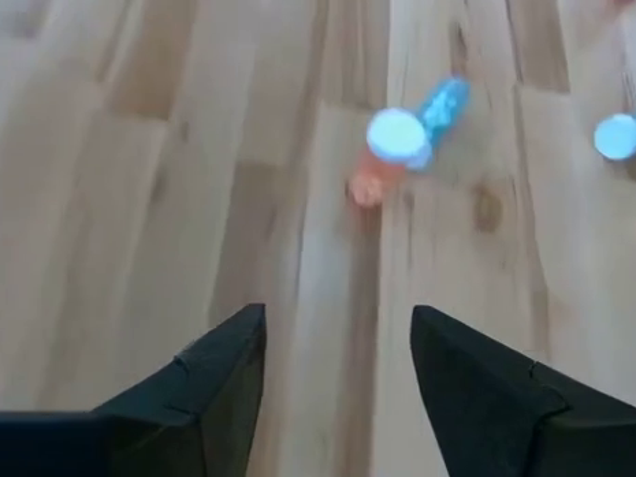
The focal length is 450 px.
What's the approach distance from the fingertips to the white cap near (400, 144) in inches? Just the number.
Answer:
4
